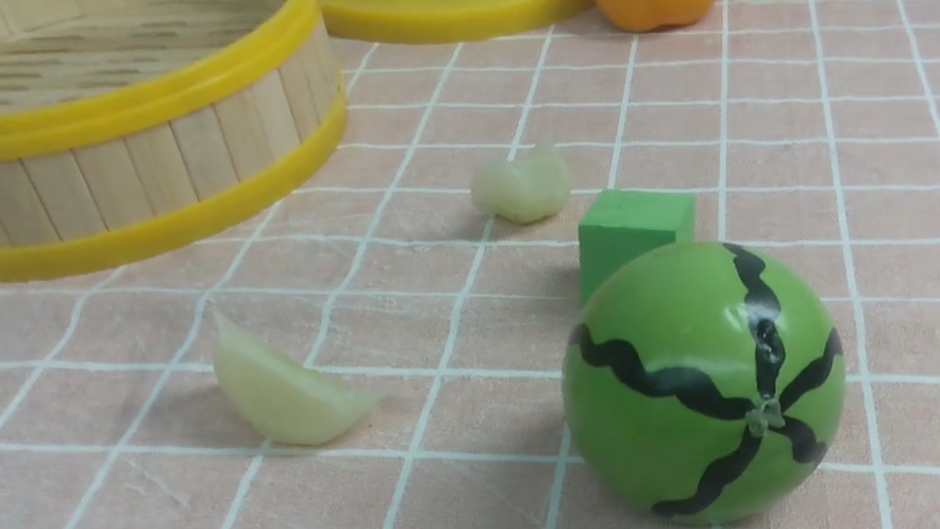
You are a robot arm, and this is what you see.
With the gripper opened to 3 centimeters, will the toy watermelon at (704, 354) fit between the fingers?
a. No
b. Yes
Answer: a
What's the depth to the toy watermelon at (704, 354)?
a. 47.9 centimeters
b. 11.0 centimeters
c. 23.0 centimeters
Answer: c
